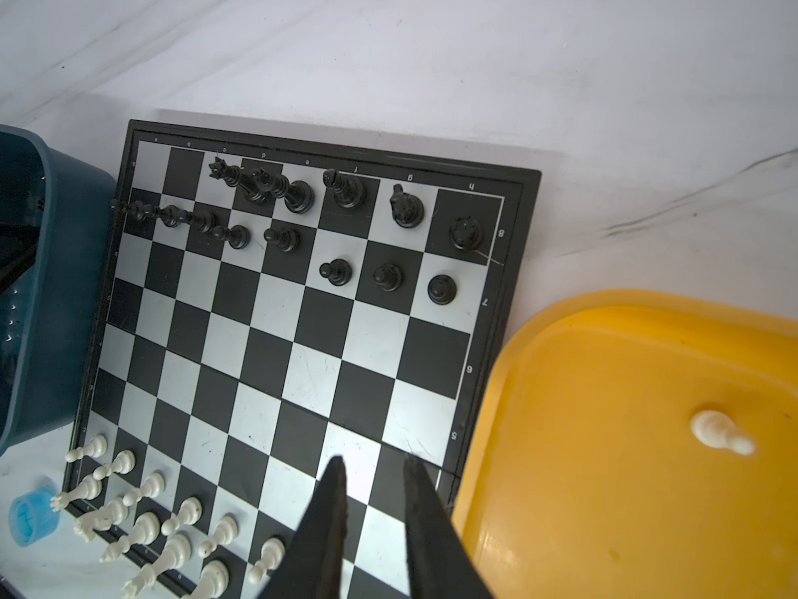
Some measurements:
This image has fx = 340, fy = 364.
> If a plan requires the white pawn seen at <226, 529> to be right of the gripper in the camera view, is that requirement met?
No.
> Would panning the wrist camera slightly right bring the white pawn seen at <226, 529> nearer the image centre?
No.
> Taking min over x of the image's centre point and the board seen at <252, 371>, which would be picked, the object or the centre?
The object.
